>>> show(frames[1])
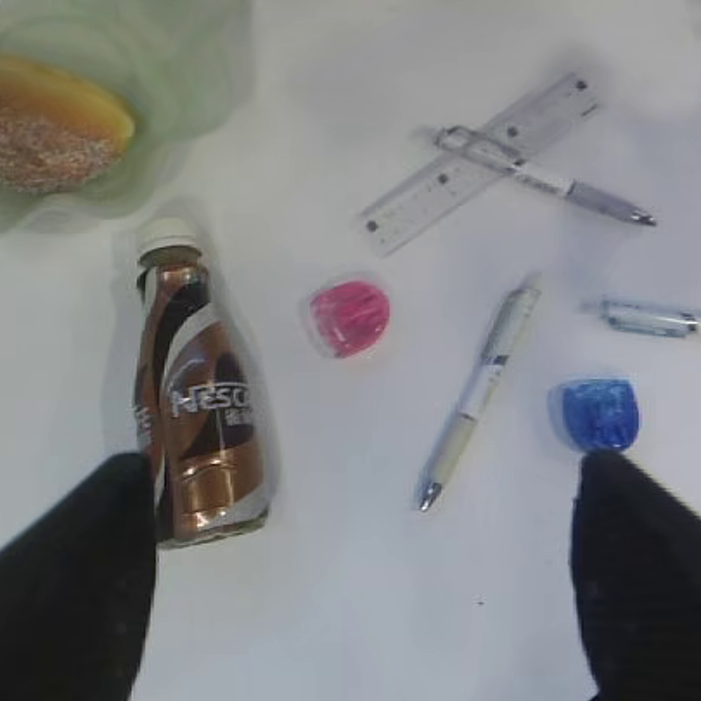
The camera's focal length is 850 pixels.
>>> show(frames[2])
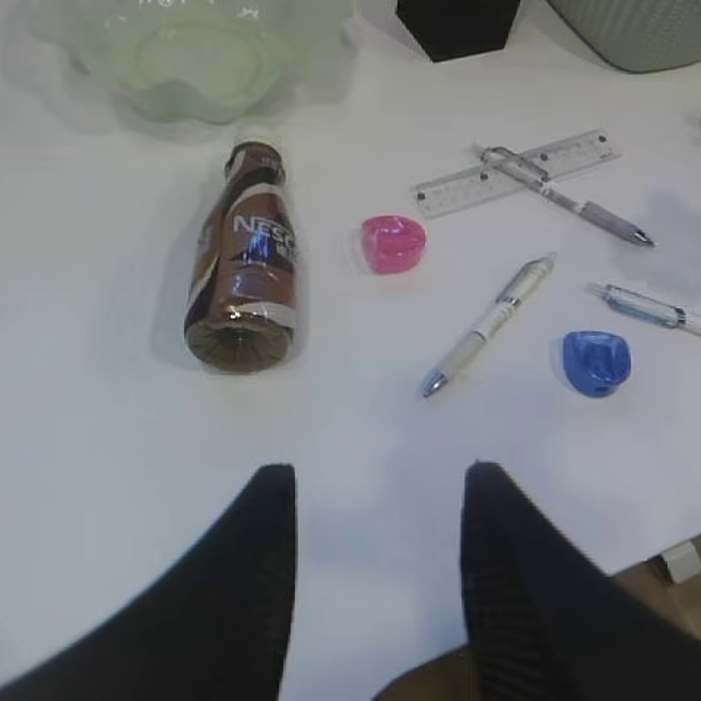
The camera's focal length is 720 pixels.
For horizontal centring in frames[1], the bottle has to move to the right.
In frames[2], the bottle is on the left.
